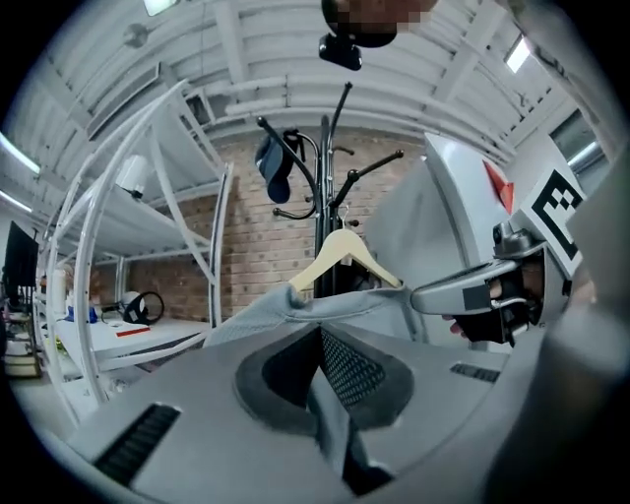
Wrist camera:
Pixel [205, 237] is at a depth of 845 millimetres.
From the viewpoint of this photo, pixel [371, 142] is 1113 millimetres away.
Of the two, pixel [289, 200] and pixel [225, 267], the farther is pixel [289, 200].
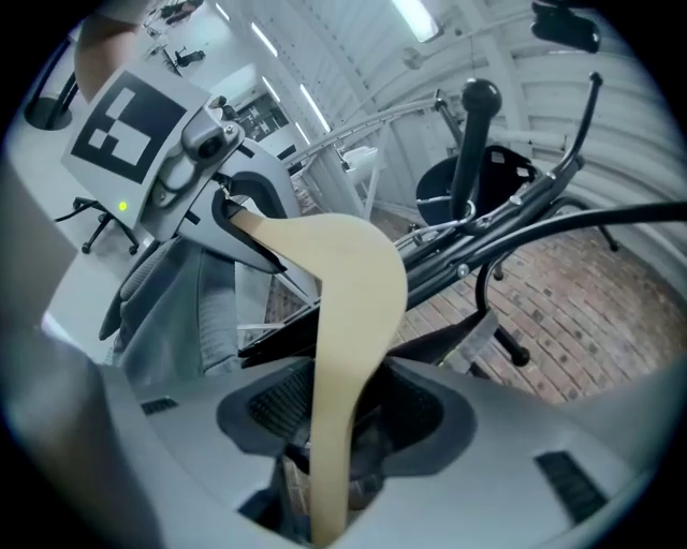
Pixel [432, 192] is at a depth of 224 millimetres.
From the viewpoint of this photo, pixel [411, 210] is 1085 millimetres away.
Of the two, pixel [362, 139] and pixel [272, 180], the farther is pixel [362, 139].
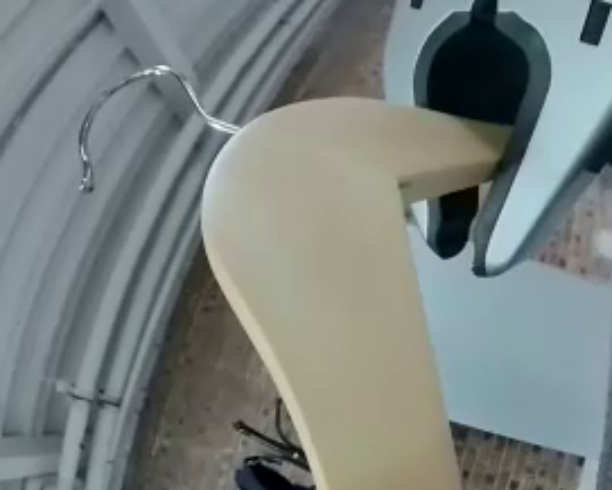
Pixel [188, 303] is at a depth of 1867 millimetres.
From the viewpoint of this photo, pixel [111, 403] is 1448 millimetres away.
Of the two, pixel [538, 118] and pixel [199, 132], the farther is pixel [199, 132].
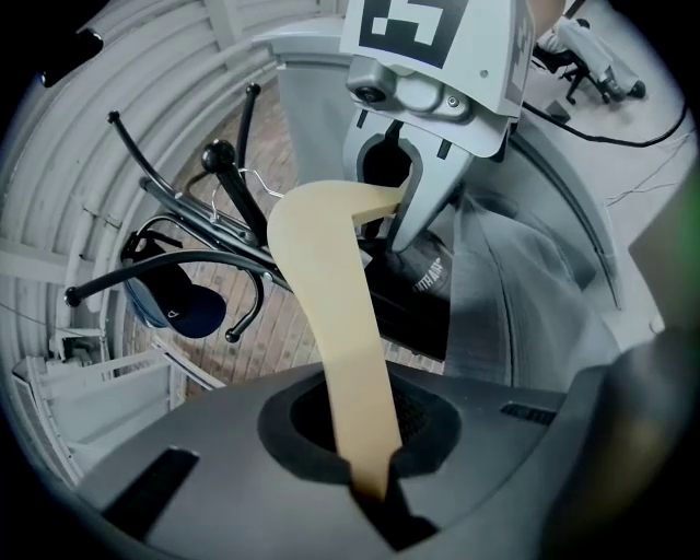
Pixel [213, 217] is at a depth of 161 millimetres.
From the viewpoint of this photo, pixel [432, 135] is 77 millimetres away.
Of the two, pixel [260, 318] and pixel [271, 278], the farther is pixel [260, 318].
